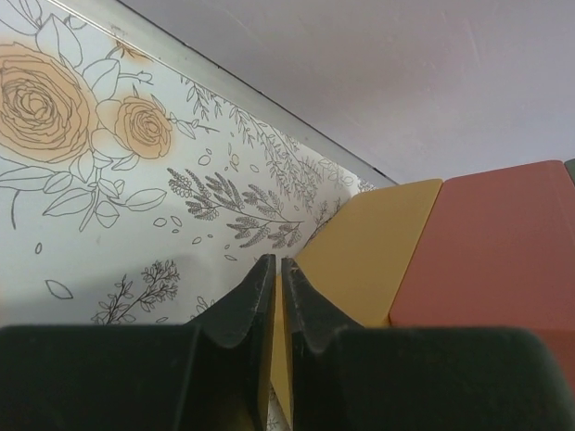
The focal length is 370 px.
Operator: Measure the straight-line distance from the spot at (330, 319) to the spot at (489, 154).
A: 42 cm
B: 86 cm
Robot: A
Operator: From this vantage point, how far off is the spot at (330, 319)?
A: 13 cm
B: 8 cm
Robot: B
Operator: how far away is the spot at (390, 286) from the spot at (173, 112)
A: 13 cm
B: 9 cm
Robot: A
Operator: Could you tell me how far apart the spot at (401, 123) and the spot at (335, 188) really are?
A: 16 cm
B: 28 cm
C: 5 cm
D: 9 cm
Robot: D
